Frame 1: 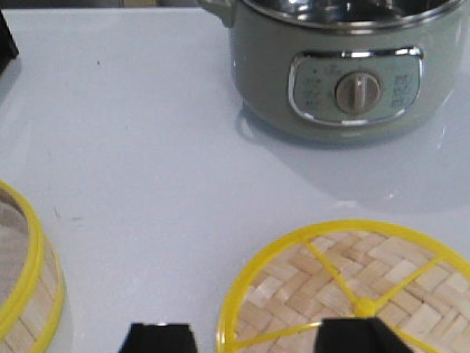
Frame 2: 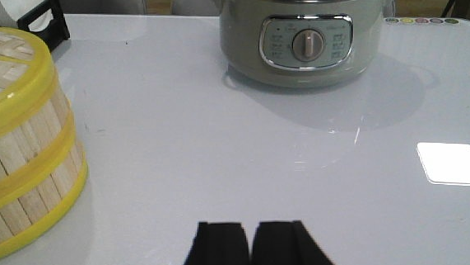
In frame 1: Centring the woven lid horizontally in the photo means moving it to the left.
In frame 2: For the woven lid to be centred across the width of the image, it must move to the right.
